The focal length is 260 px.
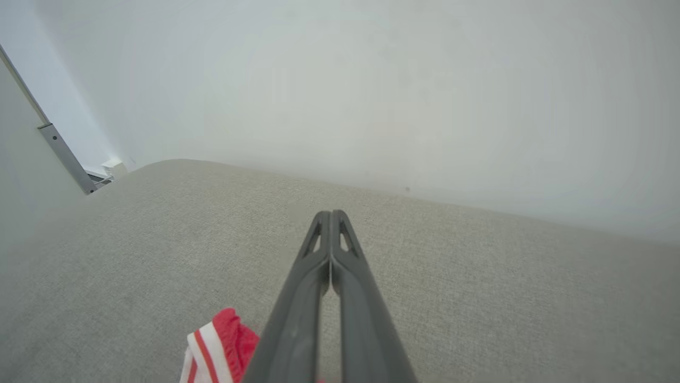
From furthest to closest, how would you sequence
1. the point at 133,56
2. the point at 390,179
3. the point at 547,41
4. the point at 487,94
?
1. the point at 133,56
2. the point at 390,179
3. the point at 487,94
4. the point at 547,41

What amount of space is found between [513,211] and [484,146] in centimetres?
14.2

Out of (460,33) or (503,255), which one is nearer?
(503,255)

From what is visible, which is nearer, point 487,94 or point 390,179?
point 487,94

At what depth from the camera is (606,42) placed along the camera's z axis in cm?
30.5

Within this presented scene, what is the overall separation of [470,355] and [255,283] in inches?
7.55

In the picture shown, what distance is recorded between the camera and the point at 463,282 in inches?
9.28

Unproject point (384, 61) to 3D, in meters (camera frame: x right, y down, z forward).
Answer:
(0.072, -0.244, 0.425)

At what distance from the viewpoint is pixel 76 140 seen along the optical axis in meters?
0.86

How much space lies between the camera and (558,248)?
266mm

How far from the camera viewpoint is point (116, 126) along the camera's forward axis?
0.83 meters

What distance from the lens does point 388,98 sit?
45.5 cm

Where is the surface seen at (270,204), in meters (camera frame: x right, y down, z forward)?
(-0.098, -0.009, 0.364)

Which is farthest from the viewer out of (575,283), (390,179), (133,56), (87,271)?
(133,56)

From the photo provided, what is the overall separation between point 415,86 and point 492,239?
0.28 metres

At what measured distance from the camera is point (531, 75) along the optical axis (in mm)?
358

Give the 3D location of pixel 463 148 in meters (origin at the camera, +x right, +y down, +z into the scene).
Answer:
(0.214, -0.109, 0.453)

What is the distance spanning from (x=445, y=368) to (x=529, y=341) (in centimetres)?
6.8

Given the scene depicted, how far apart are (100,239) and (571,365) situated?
509mm

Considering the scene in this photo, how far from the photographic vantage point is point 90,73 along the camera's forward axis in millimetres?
728

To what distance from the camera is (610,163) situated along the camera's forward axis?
0.38m

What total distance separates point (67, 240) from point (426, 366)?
1.551ft

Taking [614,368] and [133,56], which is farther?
[133,56]
